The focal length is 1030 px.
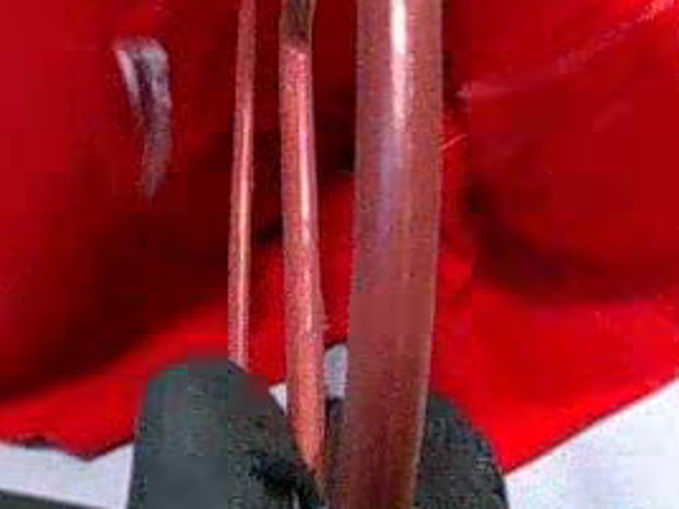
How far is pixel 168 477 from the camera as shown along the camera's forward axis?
0.230 feet

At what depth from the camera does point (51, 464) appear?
25.8 centimetres

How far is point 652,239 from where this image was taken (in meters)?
0.248

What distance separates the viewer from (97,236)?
24.0 centimetres

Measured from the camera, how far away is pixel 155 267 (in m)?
0.260

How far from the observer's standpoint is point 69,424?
26.2 centimetres

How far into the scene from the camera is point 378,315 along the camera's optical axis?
0.056 metres

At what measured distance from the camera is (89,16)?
208mm

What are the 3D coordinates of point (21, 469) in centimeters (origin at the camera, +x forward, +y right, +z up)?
(25.8, -8.4, -5.6)

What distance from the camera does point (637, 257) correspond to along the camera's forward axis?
0.825ft

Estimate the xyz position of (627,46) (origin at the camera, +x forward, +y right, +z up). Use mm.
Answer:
(225, 59, 43)

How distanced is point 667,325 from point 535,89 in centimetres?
6.7

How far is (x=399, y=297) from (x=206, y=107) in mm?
187

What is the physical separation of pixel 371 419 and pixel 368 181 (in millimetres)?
14

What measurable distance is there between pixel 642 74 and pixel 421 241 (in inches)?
7.36

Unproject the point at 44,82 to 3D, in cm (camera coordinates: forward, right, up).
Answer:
(21.3, -6.3, 3.6)
